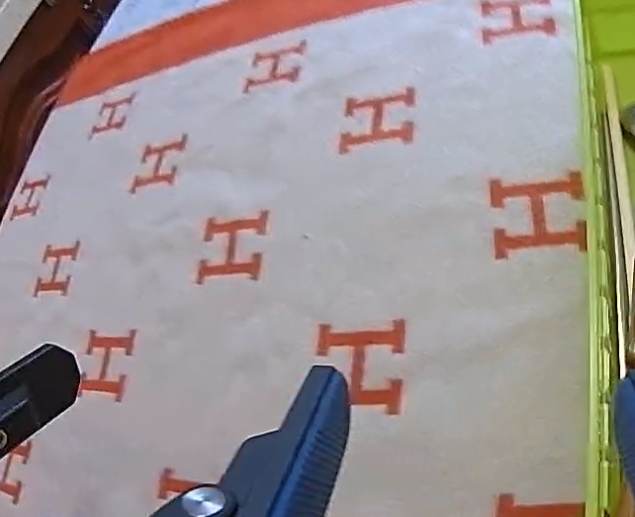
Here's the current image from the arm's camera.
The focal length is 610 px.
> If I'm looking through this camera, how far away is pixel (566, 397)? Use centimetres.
22.2
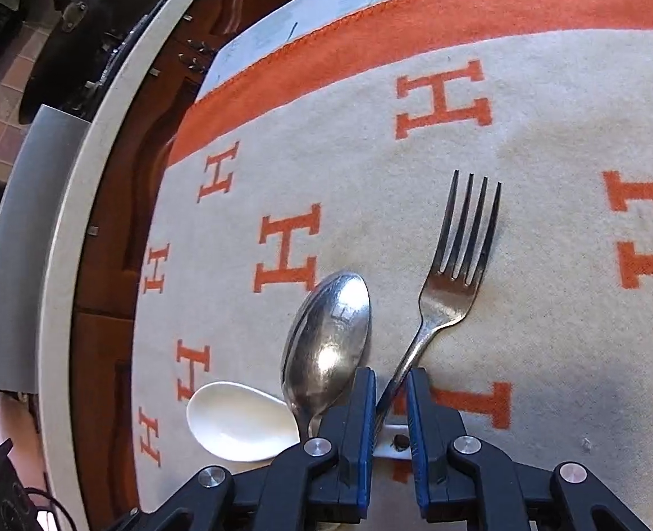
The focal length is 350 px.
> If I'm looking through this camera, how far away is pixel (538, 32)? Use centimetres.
10.5
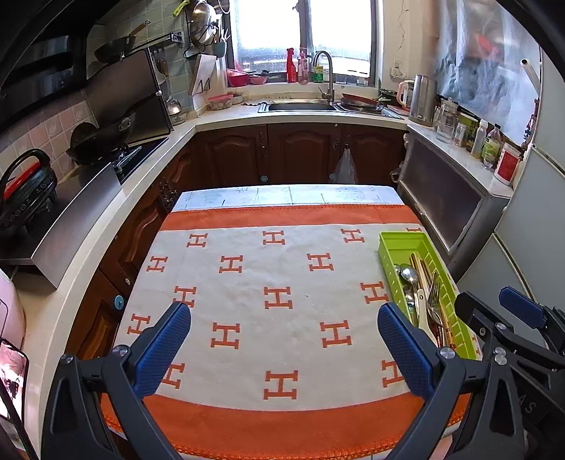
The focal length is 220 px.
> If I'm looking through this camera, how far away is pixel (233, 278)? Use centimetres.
40.4
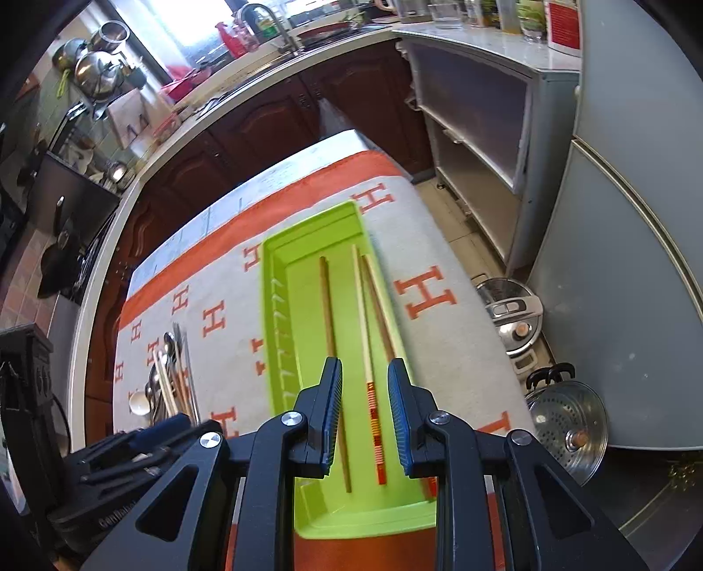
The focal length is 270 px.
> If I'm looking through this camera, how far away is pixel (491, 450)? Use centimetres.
6.7
